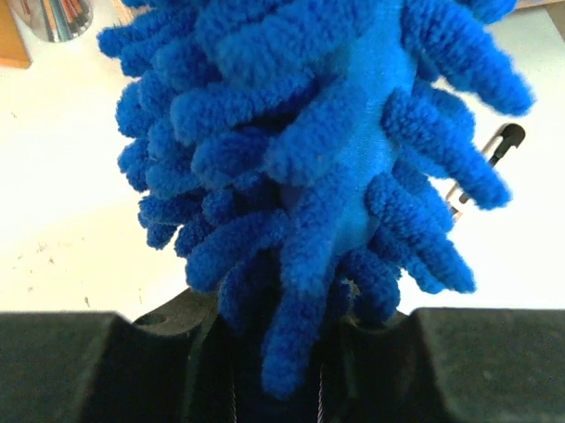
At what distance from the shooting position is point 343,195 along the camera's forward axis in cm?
7.2

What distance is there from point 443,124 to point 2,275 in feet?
1.545

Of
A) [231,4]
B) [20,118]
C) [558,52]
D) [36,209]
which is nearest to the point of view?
[231,4]

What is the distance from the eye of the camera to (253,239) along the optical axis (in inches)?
3.08

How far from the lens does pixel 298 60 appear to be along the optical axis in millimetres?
61

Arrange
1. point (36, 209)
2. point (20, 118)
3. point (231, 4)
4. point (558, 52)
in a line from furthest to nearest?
point (558, 52)
point (20, 118)
point (36, 209)
point (231, 4)

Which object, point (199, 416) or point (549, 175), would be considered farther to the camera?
point (549, 175)

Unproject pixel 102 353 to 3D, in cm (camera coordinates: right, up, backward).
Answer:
(-1.6, -1.3, -3.3)

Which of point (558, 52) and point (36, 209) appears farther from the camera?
point (558, 52)

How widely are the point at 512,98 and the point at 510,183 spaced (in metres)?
0.454

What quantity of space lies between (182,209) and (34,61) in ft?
1.721

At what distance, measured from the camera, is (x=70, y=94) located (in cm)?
46.1

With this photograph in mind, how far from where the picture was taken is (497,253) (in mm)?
421

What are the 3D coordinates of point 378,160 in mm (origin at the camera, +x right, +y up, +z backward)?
(20, 11, -77)

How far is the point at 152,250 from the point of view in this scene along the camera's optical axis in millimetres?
406

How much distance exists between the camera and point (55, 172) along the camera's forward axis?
0.429 m

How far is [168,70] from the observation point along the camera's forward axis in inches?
2.76

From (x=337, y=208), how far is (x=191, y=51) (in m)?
0.041

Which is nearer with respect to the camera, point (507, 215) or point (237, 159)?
point (237, 159)

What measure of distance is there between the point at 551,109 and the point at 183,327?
0.588 meters

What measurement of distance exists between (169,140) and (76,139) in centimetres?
43.6

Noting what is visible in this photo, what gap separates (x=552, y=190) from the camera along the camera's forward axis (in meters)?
0.449

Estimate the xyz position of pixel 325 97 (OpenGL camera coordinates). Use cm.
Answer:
(0.8, 2.1, -6.6)
